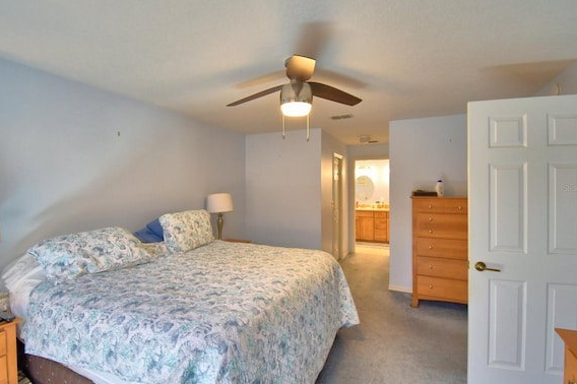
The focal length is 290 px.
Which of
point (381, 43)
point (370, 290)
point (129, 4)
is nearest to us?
point (129, 4)

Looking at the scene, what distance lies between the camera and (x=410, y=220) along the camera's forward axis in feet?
13.5

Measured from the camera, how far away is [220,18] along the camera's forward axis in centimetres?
158

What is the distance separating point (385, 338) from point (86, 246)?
2.75 m

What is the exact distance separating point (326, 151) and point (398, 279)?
224cm

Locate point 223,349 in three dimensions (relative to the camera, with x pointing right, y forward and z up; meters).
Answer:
(-0.28, 1.27, -0.69)

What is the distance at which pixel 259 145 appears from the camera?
5.02m

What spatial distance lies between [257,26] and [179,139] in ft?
7.57

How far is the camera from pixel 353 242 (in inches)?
256

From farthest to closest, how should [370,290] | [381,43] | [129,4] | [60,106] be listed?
[370,290] > [60,106] > [381,43] > [129,4]

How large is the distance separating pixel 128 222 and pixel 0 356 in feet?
4.92

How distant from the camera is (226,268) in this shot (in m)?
2.32

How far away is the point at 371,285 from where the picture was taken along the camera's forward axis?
14.5 ft

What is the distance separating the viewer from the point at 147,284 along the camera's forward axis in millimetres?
1923

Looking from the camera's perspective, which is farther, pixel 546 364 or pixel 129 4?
pixel 546 364

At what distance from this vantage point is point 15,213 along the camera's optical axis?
6.86 feet

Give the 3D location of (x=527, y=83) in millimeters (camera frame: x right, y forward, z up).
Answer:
(2106, 2677, 959)

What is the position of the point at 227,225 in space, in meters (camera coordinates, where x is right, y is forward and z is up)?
(-0.98, 4.58, -0.52)

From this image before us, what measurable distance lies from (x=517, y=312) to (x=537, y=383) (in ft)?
1.49

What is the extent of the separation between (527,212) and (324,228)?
3070mm

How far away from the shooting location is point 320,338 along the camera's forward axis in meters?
2.20

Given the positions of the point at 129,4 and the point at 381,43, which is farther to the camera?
the point at 381,43

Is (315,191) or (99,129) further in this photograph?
(315,191)
